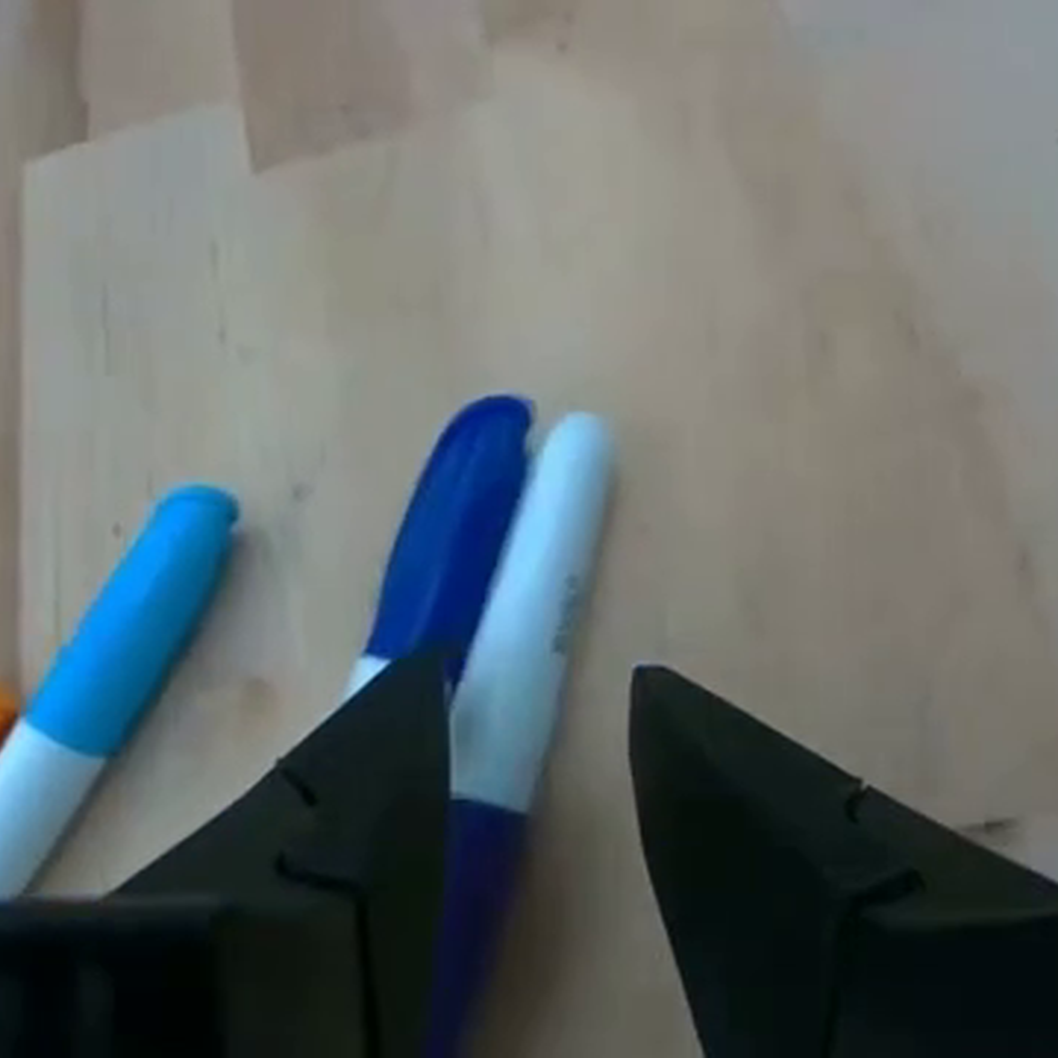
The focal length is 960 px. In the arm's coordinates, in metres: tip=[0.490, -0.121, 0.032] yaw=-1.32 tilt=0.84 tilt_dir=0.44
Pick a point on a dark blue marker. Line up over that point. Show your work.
Dark blue marker: pixel (451, 515)
Going straight down, the gripper lands at: (543, 710)
Offset right in the picture ≈ -0.010 m
Offset up in the picture ≈ 0.025 m
Picture right, in the arm's axes = (cos(yaw), sin(yaw)) = (cos(-1.32), sin(-1.32)) = (0.248, -0.969)
Picture up, in the arm's axes = (-sin(yaw), cos(yaw)) = (0.969, 0.248)
Move = offset right * picture right + offset up * picture up = -0.010 * (0.248, -0.969) + 0.025 * (0.969, 0.248) = (0.022, 0.016) m
Target = tip + move = (0.490, -0.121) + (0.022, 0.016) = (0.512, -0.105) m
Distance to move = sqrt(0.022^2 + 0.016^2) = 0.027 m
Lined up to begin with (within 0.02 m)? 0.027 >= 0.02, so no
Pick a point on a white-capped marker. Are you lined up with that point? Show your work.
White-capped marker: pixel (539, 574)
Going straight down, the gripper lands at: (543, 710)
Offset right in the picture ≈ 0.000 m
Offset up in the picture ≈ 0.016 m
Picture right, in the arm's axes = (cos(yaw), sin(yaw)) = (cos(-1.32), sin(-1.32)) = (0.248, -0.969)
Picture up, in the arm's axes = (-sin(yaw), cos(yaw)) = (0.969, 0.248)
Move = offset right * picture right + offset up * picture up = 0.000 * (0.248, -0.969) + 0.016 * (0.969, 0.248) = (0.016, 0.004) m
Target = tip + move = (0.490, -0.121) + (0.016, 0.004) = (0.506, -0.117) m
Distance to move = sqrt(0.016^2 + 0.004^2) = 0.016 m
Lined up (within 0.02 m)? 0.016 < 0.02, so yes
